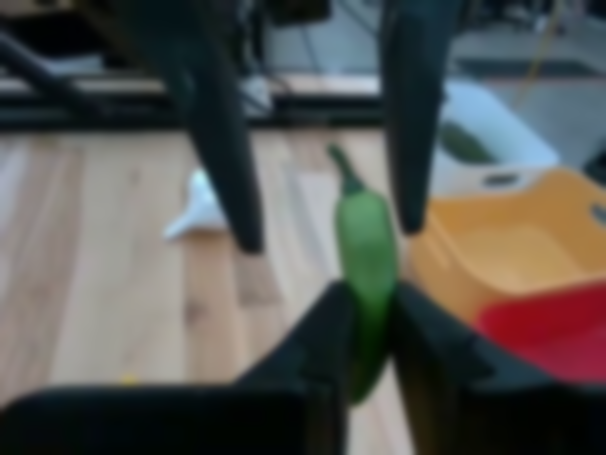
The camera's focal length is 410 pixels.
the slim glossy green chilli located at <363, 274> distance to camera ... 9.9 cm
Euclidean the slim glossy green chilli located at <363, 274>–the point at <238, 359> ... 23.8 cm
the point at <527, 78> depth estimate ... 334.8 cm
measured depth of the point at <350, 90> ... 66.9 cm
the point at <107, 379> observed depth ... 29.1 cm
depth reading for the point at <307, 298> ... 35.8 cm
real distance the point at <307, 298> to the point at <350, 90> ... 43.0 cm
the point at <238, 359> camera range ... 31.1 cm
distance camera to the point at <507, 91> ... 308.5 cm
